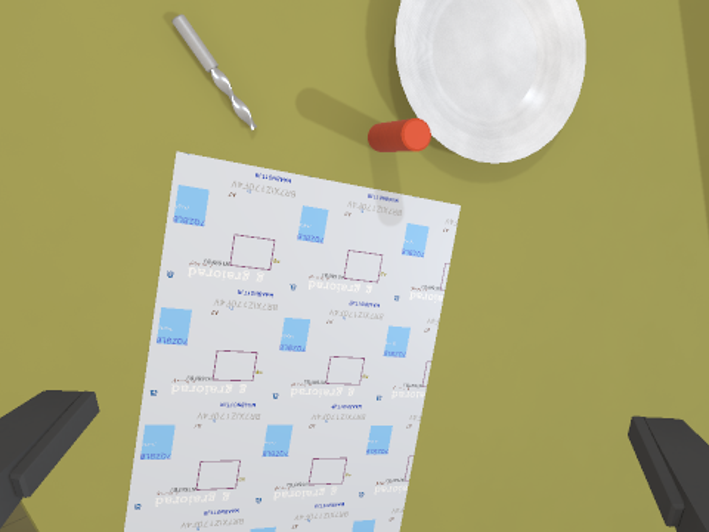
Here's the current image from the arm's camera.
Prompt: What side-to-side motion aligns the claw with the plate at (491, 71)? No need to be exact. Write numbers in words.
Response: right: fifty-three millimetres

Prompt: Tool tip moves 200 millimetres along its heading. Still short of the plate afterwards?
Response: yes

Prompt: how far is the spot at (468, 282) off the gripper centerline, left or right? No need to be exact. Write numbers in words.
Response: right: thirty-nine millimetres

